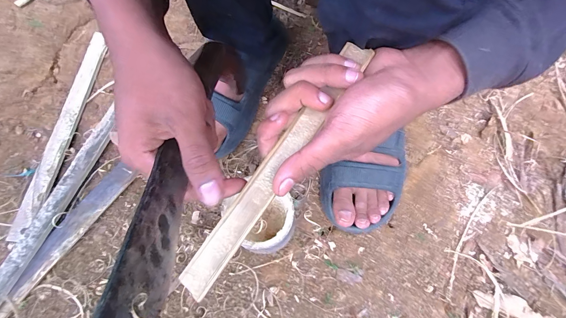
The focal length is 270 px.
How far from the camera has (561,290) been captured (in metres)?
0.39

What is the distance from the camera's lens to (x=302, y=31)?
0.51 m

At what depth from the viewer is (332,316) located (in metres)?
0.37

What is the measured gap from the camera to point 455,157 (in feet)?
1.46

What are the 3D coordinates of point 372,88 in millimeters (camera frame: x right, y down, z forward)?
(57, -45, 172)

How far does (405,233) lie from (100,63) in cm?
56.8

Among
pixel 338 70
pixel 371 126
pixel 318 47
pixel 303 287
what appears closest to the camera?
pixel 371 126

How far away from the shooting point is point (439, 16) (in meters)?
0.16

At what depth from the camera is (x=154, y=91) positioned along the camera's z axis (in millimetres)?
174

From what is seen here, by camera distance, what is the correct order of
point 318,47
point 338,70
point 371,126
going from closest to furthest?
point 371,126
point 338,70
point 318,47

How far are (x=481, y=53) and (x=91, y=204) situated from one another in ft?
1.58

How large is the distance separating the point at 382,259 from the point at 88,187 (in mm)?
451

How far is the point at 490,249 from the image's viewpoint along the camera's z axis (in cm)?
40.6

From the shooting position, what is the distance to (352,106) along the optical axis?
0.17m

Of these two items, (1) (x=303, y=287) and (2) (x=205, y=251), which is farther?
(1) (x=303, y=287)

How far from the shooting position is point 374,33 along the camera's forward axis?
183mm

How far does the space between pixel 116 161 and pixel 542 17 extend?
0.51 m

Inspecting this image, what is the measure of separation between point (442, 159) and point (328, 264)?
251 mm

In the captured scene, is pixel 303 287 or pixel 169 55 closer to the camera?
pixel 169 55

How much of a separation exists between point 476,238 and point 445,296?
0.10 meters

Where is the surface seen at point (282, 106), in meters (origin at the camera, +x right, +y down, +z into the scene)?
(-0.001, -0.038, 0.200)

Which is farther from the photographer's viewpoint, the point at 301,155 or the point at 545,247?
the point at 545,247

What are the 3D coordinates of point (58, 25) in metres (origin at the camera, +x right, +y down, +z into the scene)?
(-0.400, -0.239, 0.488)
